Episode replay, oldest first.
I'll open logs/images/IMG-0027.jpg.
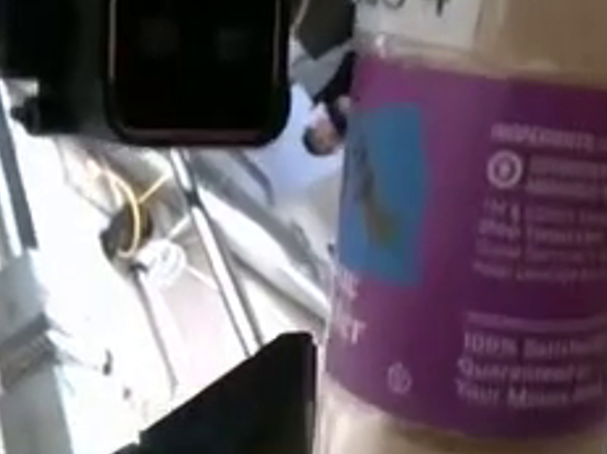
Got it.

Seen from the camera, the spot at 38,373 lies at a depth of 356.1 cm.
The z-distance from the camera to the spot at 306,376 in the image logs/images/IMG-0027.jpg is 9.5 cm.
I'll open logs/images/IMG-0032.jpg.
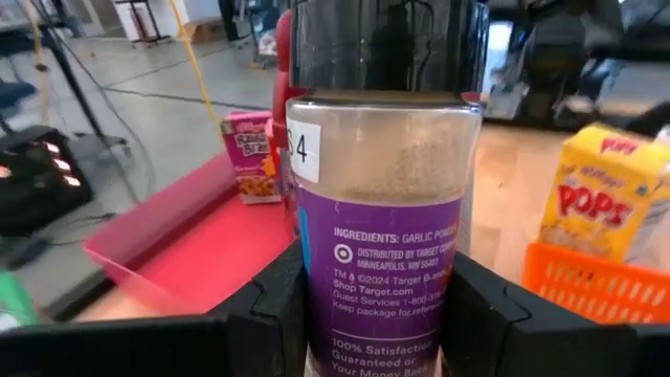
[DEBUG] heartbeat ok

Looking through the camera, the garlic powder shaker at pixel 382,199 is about 6.4 cm away.
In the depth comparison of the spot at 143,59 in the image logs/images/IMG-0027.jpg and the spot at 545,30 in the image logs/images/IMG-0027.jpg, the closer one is the spot at 545,30 in the image logs/images/IMG-0027.jpg.
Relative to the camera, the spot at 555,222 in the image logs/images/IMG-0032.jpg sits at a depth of 32.7 cm.
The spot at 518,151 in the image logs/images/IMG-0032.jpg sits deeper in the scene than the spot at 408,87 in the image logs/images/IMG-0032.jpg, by 47.4 cm.
